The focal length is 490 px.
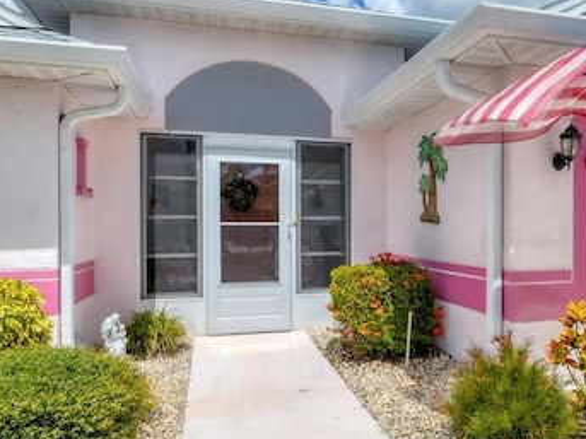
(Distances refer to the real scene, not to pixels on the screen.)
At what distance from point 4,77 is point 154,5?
2.05 meters

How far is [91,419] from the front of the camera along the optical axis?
2455 mm

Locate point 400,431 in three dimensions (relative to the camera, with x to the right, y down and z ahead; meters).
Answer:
(0.86, 1.68, 3.76)

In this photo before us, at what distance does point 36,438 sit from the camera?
7.84 ft

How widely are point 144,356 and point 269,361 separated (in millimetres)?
1561

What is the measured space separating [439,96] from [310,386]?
3429 millimetres

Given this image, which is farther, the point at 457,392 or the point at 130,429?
the point at 457,392

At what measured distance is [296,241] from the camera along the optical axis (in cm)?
721

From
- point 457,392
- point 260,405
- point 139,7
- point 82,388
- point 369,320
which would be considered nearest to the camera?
point 82,388

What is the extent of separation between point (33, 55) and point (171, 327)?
11.0ft

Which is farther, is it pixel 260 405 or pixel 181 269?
pixel 181 269

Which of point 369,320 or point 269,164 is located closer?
point 369,320

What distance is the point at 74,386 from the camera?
2.63 metres

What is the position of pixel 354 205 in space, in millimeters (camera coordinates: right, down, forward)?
(956, -204, 7280)

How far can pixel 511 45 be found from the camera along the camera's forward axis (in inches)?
152

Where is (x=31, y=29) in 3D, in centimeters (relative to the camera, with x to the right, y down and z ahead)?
(-271, -201, 566)

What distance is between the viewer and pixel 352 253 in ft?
24.0

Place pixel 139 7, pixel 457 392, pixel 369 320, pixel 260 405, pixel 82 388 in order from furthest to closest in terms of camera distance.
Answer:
pixel 139 7 > pixel 369 320 > pixel 260 405 > pixel 457 392 > pixel 82 388

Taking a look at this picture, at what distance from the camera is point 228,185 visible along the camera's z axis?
7.08 meters

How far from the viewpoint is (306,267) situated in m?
7.28

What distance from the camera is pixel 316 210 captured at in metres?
7.31

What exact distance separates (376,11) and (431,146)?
2460 millimetres

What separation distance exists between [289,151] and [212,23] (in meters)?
2.01
